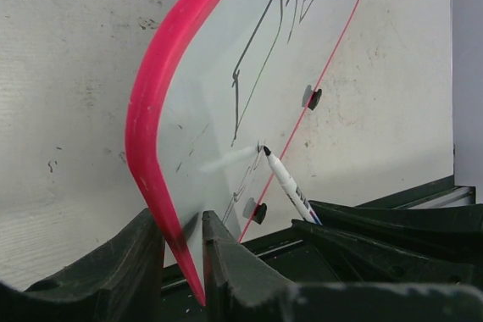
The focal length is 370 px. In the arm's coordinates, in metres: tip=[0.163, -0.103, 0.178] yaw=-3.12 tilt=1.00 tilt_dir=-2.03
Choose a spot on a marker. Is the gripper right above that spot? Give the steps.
Marker: pixel (308, 214)
Going straight down, the gripper lands at: (180, 216)
Gap right in the image ≈ 0.155 m
Gap up in the image ≈ -0.020 m
Image right, in the arm's axes = (cos(yaw), sin(yaw)) = (cos(-3.12), sin(-3.12)) = (-1.000, -0.022)
Image up, in the arm's axes = (-sin(yaw), cos(yaw)) = (0.022, -1.000)
Move = gap right × image right + gap up × image up = 0.155 × (-1.000, -0.022) + (-0.020) × (0.022, -1.000) = (-0.155, 0.017) m
Goal = tip + move = (0.163, -0.103) + (-0.155, 0.017) = (0.008, -0.086) m
Length of the move = √((-0.155)² + 0.017²) = 0.156 m
Lined up (within 0.02 m)? 0.156 ≥ 0.02, so no
